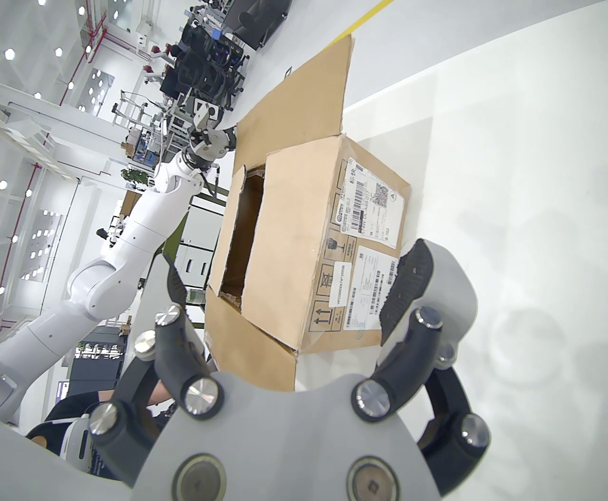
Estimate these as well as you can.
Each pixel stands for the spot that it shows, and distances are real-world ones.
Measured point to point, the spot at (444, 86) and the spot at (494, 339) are 347 mm apart.
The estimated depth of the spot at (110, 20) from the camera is 5022 mm.
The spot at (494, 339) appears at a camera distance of 216 mm.
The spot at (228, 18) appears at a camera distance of 2862 mm.
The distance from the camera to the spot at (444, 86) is 315 mm.
